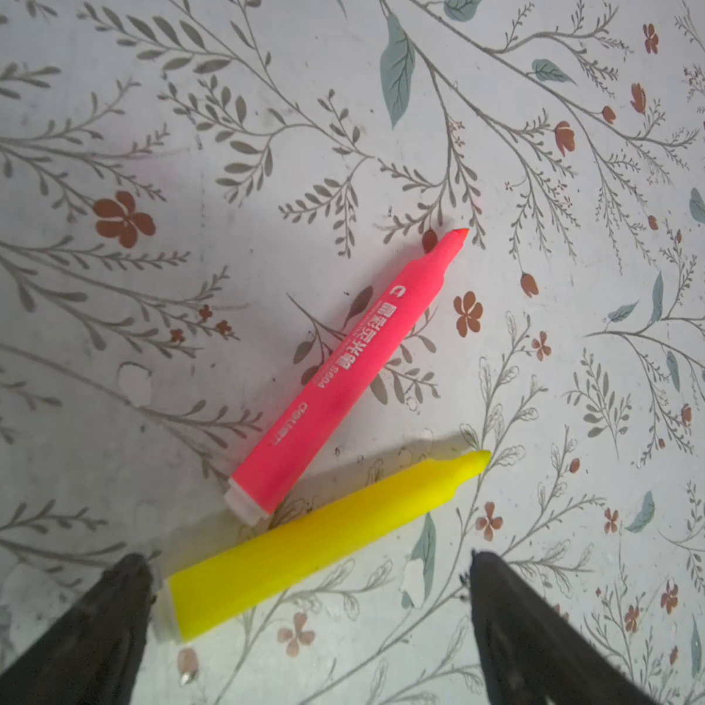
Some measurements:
In its own frame, the gripper should go toward the red-pink pen at pixel (346, 371) by 0.01 meters to the right and 0.03 meters up.
The remaining forward travel before the fingers are even with the yellow pen at pixel (326, 530) is 0.02 meters.
Counting only the direction the gripper points, the red-pink pen at pixel (346, 371) is ahead of the jaw tips by 0.04 meters.
